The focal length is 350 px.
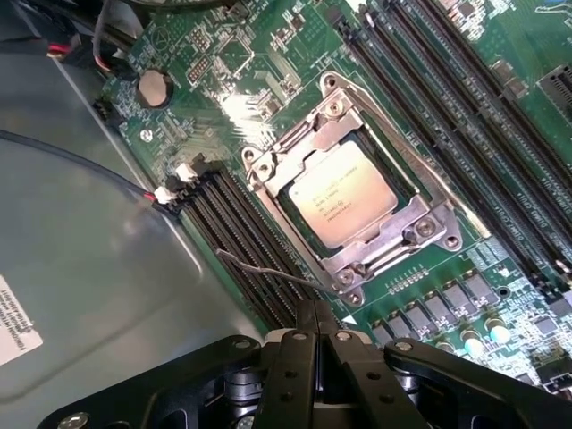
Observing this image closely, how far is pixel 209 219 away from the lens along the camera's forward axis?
0.667 ft

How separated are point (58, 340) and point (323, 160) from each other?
0.433 ft

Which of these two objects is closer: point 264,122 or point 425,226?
point 425,226

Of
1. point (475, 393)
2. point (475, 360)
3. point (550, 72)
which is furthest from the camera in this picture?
point (475, 360)

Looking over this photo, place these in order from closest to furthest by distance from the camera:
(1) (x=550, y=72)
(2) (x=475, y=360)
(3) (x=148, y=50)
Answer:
(1) (x=550, y=72) < (2) (x=475, y=360) < (3) (x=148, y=50)

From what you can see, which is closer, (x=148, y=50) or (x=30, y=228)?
(x=30, y=228)

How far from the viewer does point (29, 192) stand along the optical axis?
153mm

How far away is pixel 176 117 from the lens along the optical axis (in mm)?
203

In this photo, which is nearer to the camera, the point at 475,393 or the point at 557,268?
the point at 475,393

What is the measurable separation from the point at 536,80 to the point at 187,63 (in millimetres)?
168

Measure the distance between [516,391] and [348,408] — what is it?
3.8 cm

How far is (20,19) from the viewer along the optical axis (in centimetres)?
21.7

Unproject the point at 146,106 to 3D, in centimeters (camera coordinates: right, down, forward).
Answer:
(-8.1, -6.5, 20.4)

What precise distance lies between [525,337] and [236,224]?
152 mm

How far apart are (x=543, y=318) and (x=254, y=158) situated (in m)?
0.156

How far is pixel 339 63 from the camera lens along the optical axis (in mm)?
165

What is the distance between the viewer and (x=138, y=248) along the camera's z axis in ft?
0.597

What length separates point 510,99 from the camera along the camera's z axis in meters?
0.141

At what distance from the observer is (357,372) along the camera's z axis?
88 mm

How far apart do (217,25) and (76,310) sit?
15.3cm

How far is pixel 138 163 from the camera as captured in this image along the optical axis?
0.718 ft

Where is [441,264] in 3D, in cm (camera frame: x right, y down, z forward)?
(7.4, 2.2, 16.6)

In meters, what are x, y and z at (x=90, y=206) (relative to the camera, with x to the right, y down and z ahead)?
(-0.097, -0.006, 0.174)
